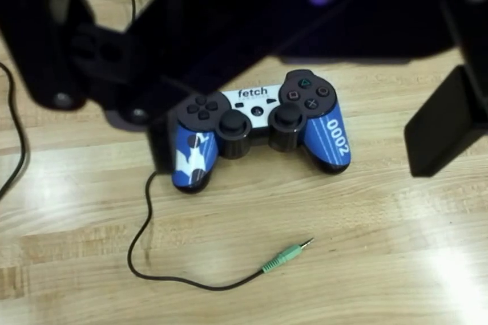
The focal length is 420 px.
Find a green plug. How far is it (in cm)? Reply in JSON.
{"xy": [291, 252], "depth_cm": 29.0}
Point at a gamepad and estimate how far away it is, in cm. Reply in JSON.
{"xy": [283, 116], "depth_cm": 29.0}
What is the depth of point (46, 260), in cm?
29.1
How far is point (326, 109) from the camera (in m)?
0.29
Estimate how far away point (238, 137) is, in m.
0.29
